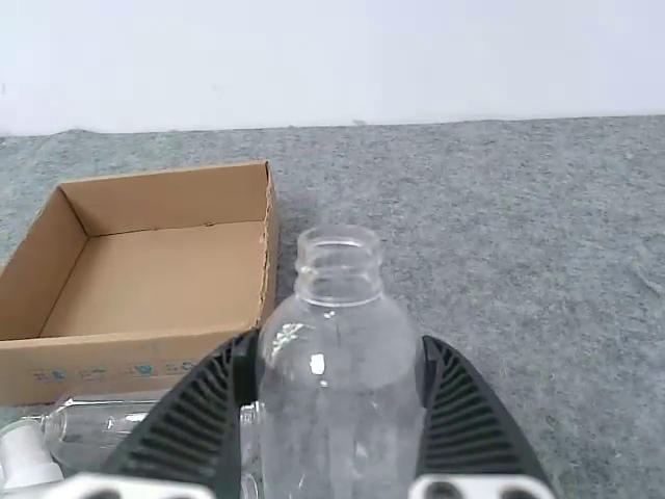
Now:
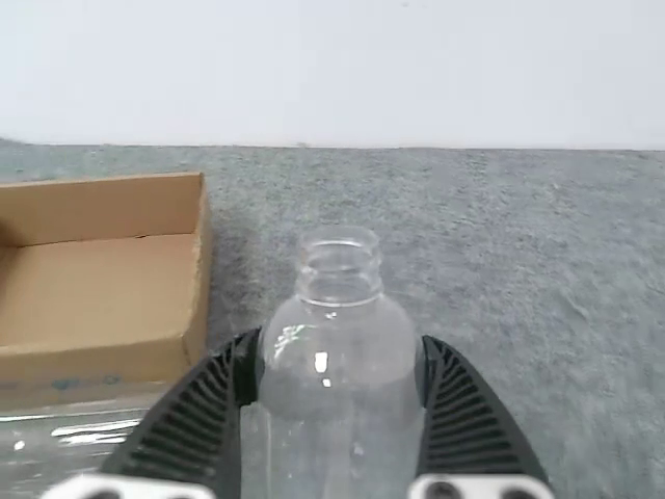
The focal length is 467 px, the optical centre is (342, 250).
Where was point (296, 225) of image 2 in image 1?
[355, 204]
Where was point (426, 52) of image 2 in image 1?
[486, 20]
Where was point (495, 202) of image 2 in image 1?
[561, 175]
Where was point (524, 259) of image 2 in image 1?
[592, 234]
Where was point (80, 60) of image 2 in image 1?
[147, 51]
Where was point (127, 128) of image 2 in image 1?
[192, 114]
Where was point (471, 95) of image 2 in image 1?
[535, 62]
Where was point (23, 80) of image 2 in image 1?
[96, 73]
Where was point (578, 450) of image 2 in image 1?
[648, 429]
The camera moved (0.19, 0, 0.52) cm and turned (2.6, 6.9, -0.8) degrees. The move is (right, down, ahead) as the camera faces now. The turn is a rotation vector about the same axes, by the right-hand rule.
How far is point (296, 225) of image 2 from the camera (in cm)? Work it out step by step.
Match in image 1: (355, 204)
Lens distortion: small
Without the rotation = (355, 204) rotated by (-2.6, -6.9, 0.8) degrees = (299, 225)
Disparity in x = 299 - 296 = 3 px, too small to triangulate
Estimated depth ≈ 37.9 cm
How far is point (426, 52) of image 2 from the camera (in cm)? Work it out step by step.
Match in image 1: (486, 20)
Lens distortion: small
Without the rotation = (486, 20) rotated by (-2.6, -6.9, 0.8) degrees = (427, 53)
Disparity in x = 427 - 426 = 1 px, too small to triangulate
Estimated depth ≈ 42.7 cm
